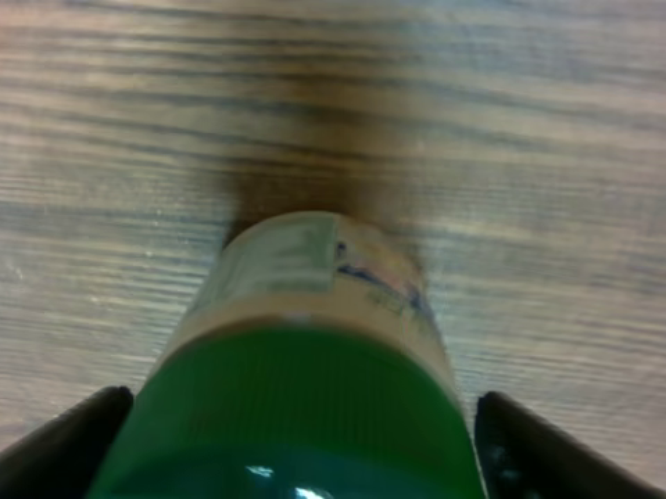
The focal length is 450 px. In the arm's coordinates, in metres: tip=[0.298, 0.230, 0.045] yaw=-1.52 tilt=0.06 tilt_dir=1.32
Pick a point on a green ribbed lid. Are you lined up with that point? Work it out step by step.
Green ribbed lid: at (287, 410)
Spot straight below the gripper: (317, 292)
Offset right in the picture ≈ -0.001 m
Offset up in the picture ≈ 0.024 m (measured parallel to the ground, though from here the point appears below the landing spot)
Picture right, in the arm's axes = (cos(yaw), sin(yaw)) = (cos(-1.52), sin(-1.52)) = (0.051, -0.999)
Picture up, in the arm's axes = (-sin(yaw), cos(yaw)) = (0.999, 0.051)
Move = offset right × picture right + offset up × picture up = -0.001 × (0.051, -0.999) + 0.024 × (0.999, 0.051) = (0.024, 0.002) m
Goal = tip + move = (0.298, 0.230) + (0.024, 0.002) = (0.322, 0.232) m
Distance to move = √(0.024² + 0.002²) = 0.024 m
Lined up (within 0.02 m)? 0.024 ≥ 0.02, so no
